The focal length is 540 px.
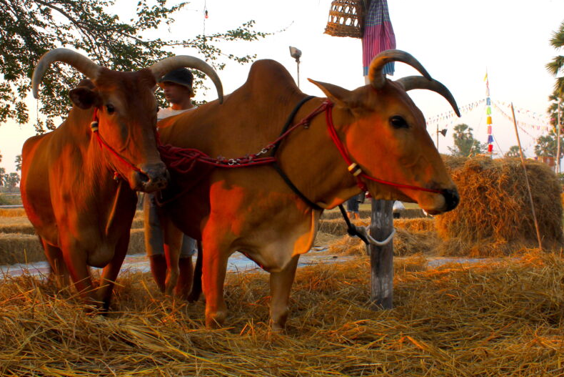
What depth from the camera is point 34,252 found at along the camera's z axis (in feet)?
32.3

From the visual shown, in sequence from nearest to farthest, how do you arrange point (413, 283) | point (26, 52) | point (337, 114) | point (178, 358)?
1. point (178, 358)
2. point (337, 114)
3. point (413, 283)
4. point (26, 52)

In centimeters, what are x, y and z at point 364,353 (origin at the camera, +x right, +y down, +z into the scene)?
(43, 86, 282)

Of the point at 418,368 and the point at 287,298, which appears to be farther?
the point at 287,298

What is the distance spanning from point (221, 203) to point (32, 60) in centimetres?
537

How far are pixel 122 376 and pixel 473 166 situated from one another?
8865 millimetres

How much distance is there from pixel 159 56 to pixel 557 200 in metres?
7.39

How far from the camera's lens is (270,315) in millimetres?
3362

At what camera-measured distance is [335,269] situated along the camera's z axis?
5408mm

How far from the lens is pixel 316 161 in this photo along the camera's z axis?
317cm

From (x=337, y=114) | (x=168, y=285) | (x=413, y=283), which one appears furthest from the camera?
(x=413, y=283)

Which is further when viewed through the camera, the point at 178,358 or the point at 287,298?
the point at 287,298

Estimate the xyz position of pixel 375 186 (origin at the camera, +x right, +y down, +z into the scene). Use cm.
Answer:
(54, -1, 309)

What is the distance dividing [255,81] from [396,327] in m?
1.82

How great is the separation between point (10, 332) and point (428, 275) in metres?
3.83

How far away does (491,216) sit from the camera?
951 centimetres

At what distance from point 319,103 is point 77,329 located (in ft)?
6.10

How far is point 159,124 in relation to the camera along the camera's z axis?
4.18m

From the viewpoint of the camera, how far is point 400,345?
2.97 metres

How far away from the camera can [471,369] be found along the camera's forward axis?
2554 millimetres

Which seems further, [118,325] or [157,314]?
[157,314]

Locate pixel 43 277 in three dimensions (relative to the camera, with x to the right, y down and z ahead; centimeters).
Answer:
(-176, 65, 406)

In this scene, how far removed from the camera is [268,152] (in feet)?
10.5
